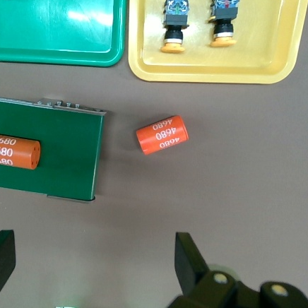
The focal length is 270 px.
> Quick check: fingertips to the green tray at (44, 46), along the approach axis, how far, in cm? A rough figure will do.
32
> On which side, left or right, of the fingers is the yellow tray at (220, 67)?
right
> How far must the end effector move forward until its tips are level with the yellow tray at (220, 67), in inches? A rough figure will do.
12
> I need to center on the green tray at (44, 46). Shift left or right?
left
